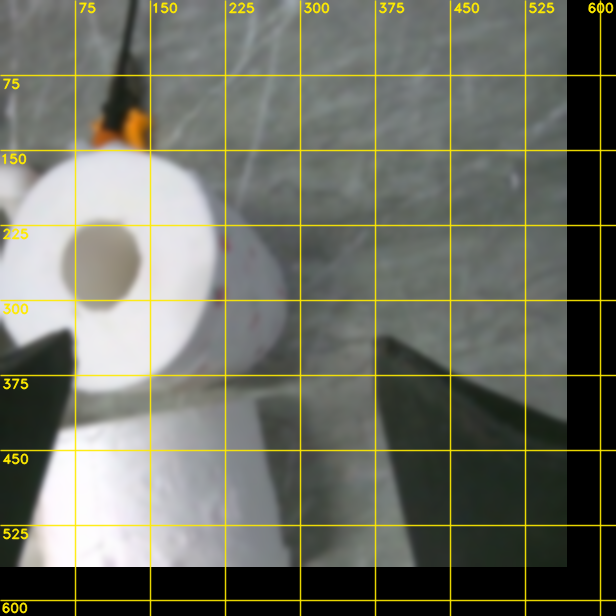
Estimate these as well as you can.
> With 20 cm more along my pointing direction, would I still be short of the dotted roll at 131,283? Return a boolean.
false
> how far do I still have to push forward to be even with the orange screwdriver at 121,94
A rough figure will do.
24 cm
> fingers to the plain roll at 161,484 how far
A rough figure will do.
9 cm
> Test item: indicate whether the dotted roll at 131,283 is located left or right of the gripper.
left
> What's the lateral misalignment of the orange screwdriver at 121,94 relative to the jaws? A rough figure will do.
8 cm to the left
